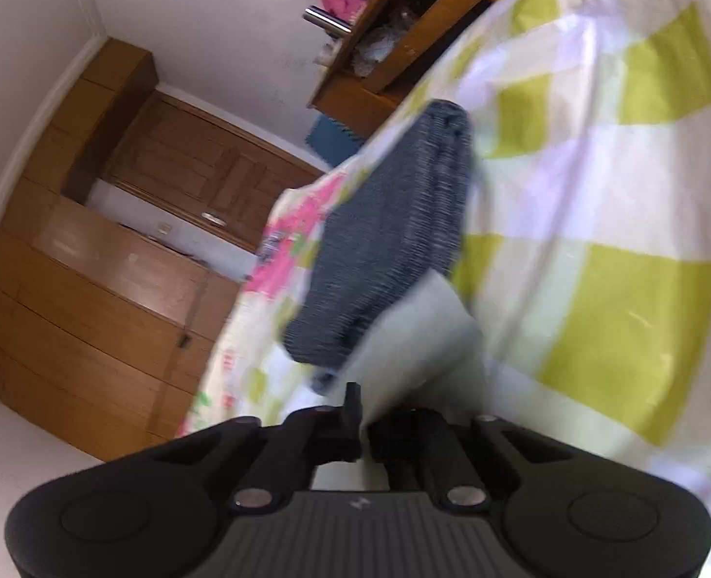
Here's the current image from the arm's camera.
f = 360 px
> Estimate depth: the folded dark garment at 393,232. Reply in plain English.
The distance from the camera to the folded dark garment at 393,232 is 23.8 cm.
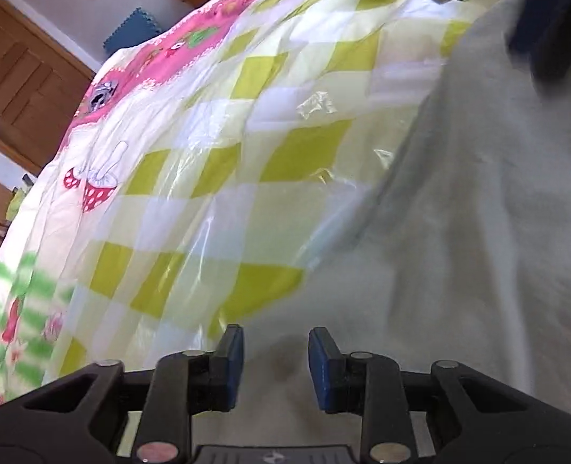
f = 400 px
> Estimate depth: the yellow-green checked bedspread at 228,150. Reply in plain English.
The distance from the camera to the yellow-green checked bedspread at 228,150 is 34.2 cm.
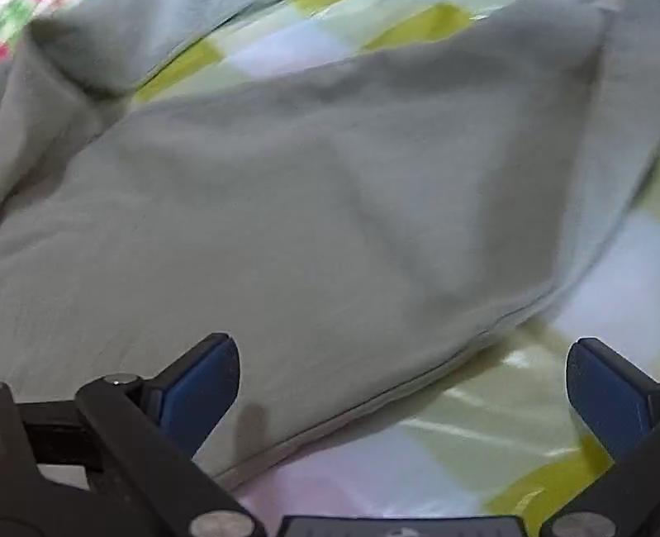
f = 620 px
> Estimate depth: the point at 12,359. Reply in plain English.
The distance from the camera to the point at 12,359 is 21.6 cm.
